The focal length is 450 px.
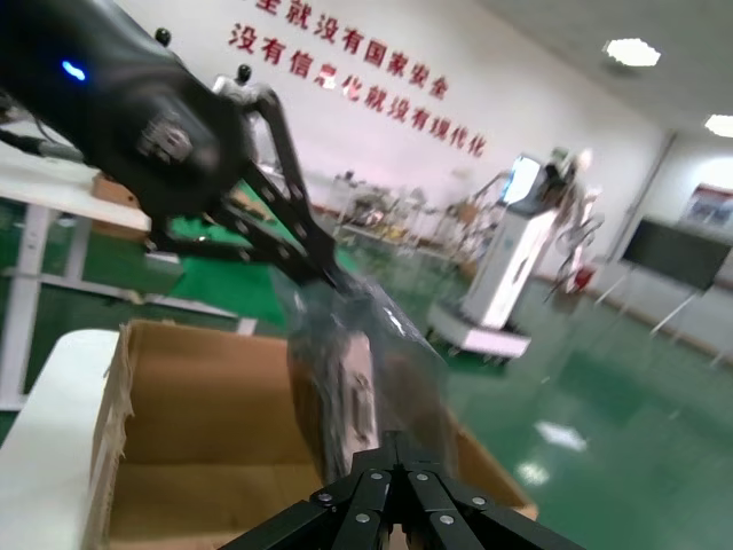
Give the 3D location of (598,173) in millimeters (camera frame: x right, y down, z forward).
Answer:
(3596, -1631, 6984)

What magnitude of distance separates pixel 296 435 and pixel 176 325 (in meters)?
0.193

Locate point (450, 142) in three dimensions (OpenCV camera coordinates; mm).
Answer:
(1159, -1915, 6357)

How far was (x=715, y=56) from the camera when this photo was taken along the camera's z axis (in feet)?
15.593

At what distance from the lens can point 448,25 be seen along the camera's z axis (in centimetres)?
590.9

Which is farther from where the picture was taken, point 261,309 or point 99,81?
point 261,309

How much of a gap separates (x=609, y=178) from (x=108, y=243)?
701.9 cm

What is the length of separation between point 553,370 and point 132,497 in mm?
3762

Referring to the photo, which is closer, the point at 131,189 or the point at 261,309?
the point at 131,189

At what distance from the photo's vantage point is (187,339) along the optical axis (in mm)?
431

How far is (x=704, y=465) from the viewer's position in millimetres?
2947

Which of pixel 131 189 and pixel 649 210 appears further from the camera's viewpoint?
pixel 649 210

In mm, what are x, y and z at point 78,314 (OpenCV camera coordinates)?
(-1287, 163, 1970)

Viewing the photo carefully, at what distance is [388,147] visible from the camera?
618.2 cm

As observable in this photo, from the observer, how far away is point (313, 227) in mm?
254

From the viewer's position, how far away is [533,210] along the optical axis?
3052 mm

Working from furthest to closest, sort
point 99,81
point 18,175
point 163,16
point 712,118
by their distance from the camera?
1. point 712,118
2. point 163,16
3. point 18,175
4. point 99,81

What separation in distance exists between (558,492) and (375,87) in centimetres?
526.6

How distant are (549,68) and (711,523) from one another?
234.19 inches

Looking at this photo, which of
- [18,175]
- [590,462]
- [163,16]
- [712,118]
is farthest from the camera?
[712,118]

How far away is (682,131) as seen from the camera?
21.727ft

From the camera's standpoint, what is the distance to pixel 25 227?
1172mm

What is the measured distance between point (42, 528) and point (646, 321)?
750.2cm
